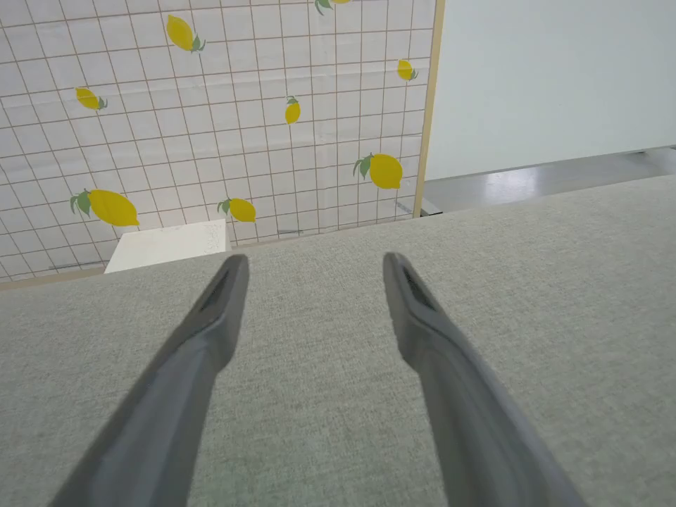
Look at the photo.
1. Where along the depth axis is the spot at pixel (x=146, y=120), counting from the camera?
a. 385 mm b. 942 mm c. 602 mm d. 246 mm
c
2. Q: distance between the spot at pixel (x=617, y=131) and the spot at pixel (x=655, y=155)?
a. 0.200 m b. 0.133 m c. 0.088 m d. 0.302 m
d
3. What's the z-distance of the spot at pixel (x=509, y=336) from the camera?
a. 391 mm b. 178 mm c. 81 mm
b
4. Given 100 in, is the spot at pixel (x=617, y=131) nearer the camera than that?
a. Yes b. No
a
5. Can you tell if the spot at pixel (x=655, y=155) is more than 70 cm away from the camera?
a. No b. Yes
b
